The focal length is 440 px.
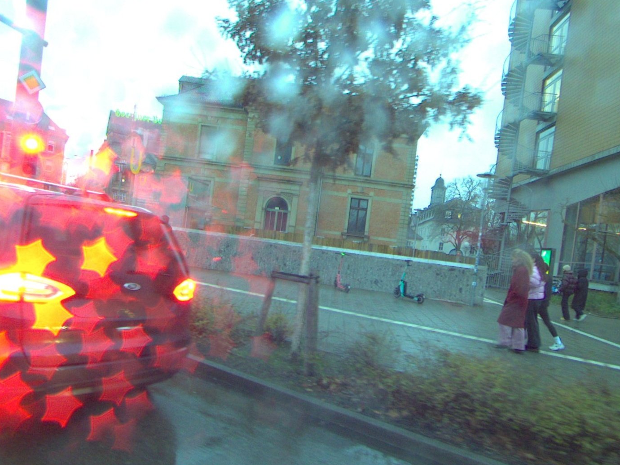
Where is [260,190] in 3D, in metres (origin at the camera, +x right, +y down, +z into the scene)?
(-3.75, -3.02, 33.57)

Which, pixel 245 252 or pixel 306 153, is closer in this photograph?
pixel 306 153

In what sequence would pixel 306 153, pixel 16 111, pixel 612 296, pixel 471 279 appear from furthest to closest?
pixel 612 296, pixel 471 279, pixel 16 111, pixel 306 153

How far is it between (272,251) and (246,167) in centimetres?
1855

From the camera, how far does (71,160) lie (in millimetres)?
10646

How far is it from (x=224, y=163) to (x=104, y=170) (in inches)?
952

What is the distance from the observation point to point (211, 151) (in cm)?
3511

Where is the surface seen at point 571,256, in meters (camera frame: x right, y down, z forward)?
(15.69, 1.39, 26.63)

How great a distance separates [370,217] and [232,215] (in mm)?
10661

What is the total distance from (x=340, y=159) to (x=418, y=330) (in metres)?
4.30

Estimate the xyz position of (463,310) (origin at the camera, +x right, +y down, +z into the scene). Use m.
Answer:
(4.55, 2.25, 13.07)

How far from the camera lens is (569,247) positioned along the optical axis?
26.6m

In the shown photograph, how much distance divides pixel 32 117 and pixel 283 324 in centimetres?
784

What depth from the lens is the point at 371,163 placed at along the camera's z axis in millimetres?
6244

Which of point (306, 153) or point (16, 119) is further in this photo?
point (16, 119)

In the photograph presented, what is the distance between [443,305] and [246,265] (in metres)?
7.17

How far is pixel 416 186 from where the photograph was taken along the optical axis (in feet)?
111

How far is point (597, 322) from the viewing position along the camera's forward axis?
1513 cm

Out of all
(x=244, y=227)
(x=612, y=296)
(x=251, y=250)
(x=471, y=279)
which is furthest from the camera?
(x=244, y=227)

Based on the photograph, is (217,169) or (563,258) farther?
(217,169)

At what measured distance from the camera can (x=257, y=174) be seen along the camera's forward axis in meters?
33.8

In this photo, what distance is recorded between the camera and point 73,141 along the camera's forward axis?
10600 millimetres

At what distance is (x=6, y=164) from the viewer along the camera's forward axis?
391 inches
